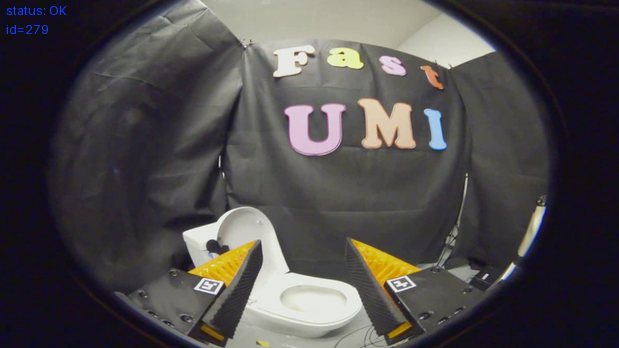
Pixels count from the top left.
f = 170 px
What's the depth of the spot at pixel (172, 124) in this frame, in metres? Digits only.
0.587
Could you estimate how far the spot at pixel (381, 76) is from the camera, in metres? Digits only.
0.790
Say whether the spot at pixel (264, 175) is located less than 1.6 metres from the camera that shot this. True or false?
True.
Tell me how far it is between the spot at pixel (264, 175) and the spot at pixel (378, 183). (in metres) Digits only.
0.572
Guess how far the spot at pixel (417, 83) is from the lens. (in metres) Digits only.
0.766
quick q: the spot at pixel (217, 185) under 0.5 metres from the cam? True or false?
False.
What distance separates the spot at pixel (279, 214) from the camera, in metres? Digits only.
0.818
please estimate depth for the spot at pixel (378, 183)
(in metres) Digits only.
0.773
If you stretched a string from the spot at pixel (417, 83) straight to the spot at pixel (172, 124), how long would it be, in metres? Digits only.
1.421
